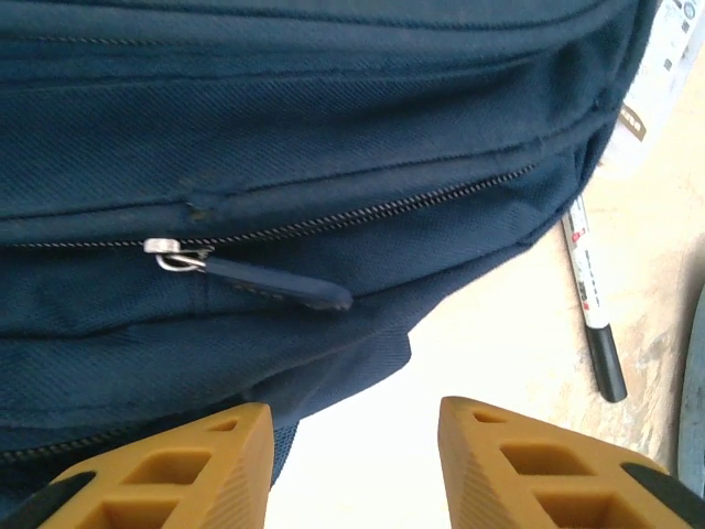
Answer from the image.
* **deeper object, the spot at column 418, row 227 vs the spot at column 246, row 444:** the spot at column 418, row 227
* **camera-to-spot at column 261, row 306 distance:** 9.2 centimeters
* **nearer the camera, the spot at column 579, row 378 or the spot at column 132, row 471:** the spot at column 132, row 471
